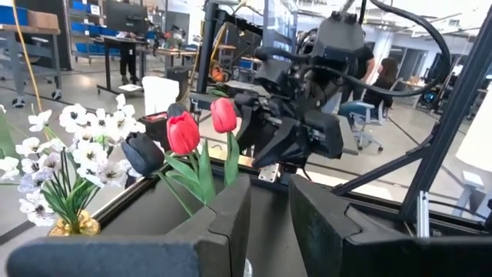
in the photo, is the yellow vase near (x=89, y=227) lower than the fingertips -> Yes.
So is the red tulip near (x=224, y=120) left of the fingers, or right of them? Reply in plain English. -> I'd say left.
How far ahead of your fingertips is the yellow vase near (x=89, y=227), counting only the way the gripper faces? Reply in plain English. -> The yellow vase near (x=89, y=227) is 0.247 m ahead.
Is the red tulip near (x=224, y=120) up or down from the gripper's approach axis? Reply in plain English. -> To aim directly at the red tulip near (x=224, y=120), the end effector must shift, in its own frame, down.
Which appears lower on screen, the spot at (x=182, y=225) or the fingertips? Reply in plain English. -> In the shot, the spot at (x=182, y=225) appears lower than the fingertips.
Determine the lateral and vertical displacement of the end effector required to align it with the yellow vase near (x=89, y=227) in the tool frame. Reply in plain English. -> The offset is 0.281 m to the left and 0.226 m down.
